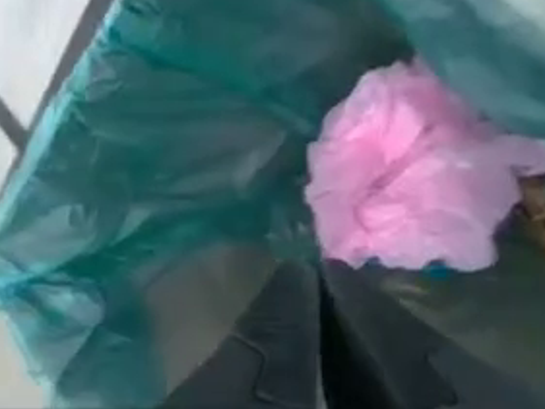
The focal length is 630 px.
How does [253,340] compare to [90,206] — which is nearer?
[253,340]

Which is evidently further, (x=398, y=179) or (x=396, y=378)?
(x=398, y=179)

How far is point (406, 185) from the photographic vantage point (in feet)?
0.809

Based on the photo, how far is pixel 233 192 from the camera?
0.908 feet

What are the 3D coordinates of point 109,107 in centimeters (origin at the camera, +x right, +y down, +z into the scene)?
(-5.5, -3.3, 20.9)

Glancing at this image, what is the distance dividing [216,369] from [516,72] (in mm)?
125

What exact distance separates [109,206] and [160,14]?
0.290ft

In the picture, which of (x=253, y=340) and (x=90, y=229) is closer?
(x=253, y=340)

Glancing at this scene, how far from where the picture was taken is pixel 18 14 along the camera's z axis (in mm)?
1703

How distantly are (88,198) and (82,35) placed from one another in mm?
1475

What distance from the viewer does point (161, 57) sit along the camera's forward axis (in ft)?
0.646

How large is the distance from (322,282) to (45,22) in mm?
1743

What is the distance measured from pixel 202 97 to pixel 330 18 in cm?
5.3

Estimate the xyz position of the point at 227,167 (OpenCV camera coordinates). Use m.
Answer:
(-0.019, -0.016, 0.264)

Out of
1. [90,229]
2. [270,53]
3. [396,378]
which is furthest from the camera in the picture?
[90,229]

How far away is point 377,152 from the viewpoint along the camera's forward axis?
24.6 cm

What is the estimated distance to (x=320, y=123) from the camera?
26.1cm

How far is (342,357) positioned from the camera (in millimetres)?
83

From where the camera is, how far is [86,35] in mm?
1577

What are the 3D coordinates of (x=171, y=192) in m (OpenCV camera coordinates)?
(-0.042, -0.005, 0.258)

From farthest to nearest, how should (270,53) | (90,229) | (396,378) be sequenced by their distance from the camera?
(90,229) > (270,53) > (396,378)

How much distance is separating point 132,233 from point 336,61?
4.29 inches

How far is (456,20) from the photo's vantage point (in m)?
0.153
